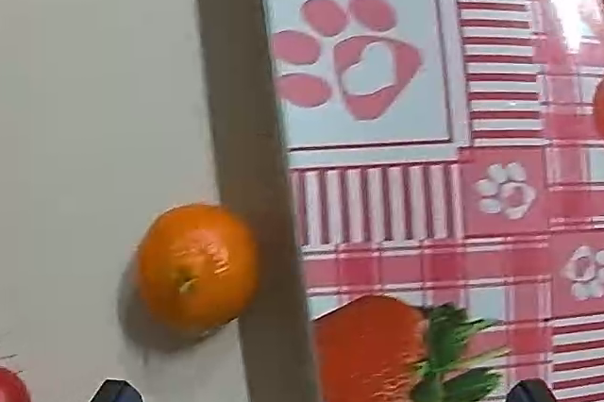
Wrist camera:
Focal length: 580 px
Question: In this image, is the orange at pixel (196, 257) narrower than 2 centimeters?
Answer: No.

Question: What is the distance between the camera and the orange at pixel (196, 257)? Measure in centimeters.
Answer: It's about 15.4 centimeters away.

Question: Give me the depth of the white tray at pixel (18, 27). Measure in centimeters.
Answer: Roughly 18.1 centimeters.

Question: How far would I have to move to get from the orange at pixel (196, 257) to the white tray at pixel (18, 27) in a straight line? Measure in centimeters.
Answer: About 11.5 centimeters apart.

